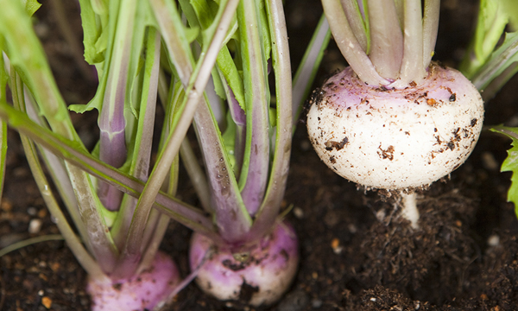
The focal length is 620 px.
The length of the small turnip seen at (248, 268) is about 5 cm.
Taking its longest dimension, the turnip crown seen at (395, 128) measures about 7 cm.
Measured from the camera, the turnip crown seen at (395, 128) is 23 cm away.
